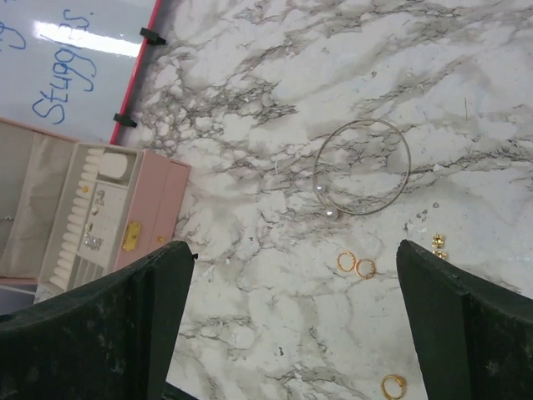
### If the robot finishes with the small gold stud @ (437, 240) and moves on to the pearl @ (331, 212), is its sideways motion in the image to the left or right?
left

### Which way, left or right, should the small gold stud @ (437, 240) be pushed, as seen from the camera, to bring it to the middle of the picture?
left

